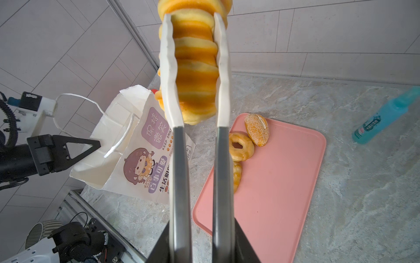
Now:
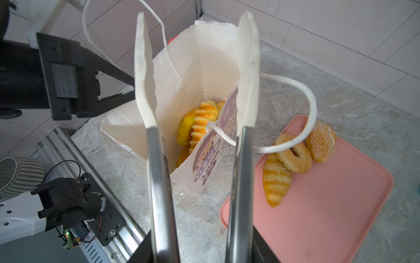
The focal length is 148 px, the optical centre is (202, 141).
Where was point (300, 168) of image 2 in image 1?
[240, 156]
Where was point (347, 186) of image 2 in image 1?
[290, 157]
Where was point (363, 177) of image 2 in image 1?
[302, 144]
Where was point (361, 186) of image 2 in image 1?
[302, 152]
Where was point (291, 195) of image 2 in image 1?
[247, 181]
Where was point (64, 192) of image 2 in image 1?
[70, 232]
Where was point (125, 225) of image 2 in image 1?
[124, 250]
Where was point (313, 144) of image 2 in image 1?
[250, 133]
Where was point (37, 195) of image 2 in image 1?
[51, 238]
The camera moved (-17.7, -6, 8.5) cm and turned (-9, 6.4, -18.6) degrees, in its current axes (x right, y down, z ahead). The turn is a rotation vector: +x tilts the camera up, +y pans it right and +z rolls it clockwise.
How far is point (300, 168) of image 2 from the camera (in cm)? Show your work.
In image 1: (240, 156)
Lens distortion: small
With the camera's turn undone = (240, 156) rotated by (9, -6.4, 18.6) degrees = (220, 141)
Disparity in x = 220 - 300 = -80 px
Pixels from centre = 220 - 202 = 18 px
Depth = (focal length × move right - pixels from centre × move ahead) / disparity = (148 × (-17.7) - 18 × 8.5) / (-80) = (-2619.6 - 153) / (-80) = -2772.6 / (-80) = 34.7 cm
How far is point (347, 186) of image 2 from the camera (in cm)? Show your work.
In image 1: (290, 157)
Lens distortion: small
With the camera's turn undone = (290, 157) rotated by (9, -6.4, 18.6) degrees = (263, 157)
Disparity in x = 263 - 347 = -84 px
Pixels from centre = 263 - 202 = 61 px
Depth = (focal length × move right - pixels from centre × move ahead) / disparity = (148 × (-17.7) - 61 × 8.5) / (-84) = (-2619.6 - 518.5) / (-84) = -3138.1 / (-84) = 37.4 cm
